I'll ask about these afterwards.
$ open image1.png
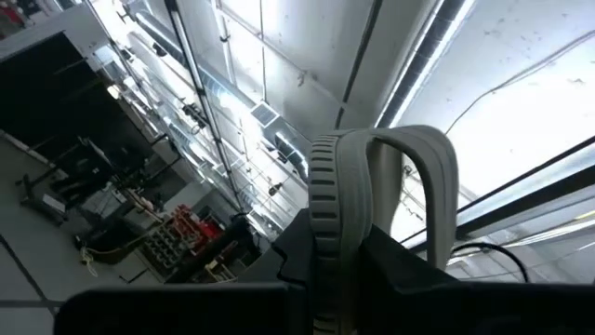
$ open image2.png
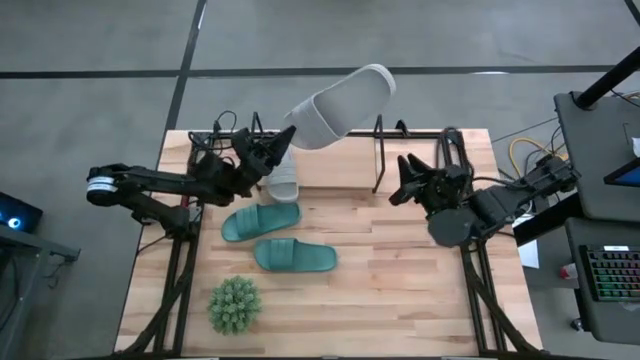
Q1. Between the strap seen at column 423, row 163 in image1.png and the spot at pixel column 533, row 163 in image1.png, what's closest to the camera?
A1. the strap seen at column 423, row 163 in image1.png

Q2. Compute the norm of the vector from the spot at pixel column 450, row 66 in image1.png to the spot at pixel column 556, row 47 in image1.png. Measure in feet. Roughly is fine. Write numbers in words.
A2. two feet

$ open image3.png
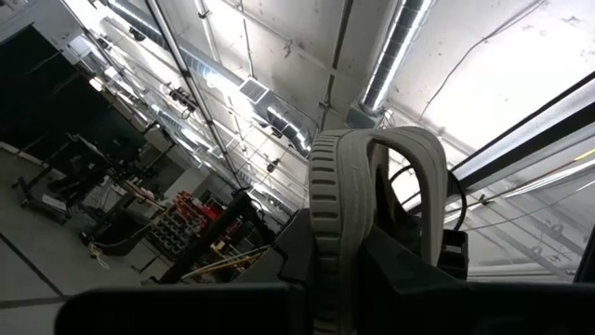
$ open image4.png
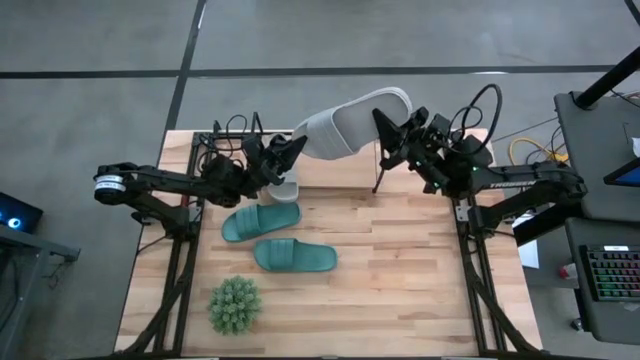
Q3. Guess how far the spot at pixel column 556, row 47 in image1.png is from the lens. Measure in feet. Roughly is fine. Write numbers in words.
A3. six feet

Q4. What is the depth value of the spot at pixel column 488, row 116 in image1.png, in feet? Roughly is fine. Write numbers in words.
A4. seven feet

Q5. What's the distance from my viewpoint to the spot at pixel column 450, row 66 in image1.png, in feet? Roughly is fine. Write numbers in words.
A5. seven feet

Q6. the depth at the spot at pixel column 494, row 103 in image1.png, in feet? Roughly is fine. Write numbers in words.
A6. seven feet

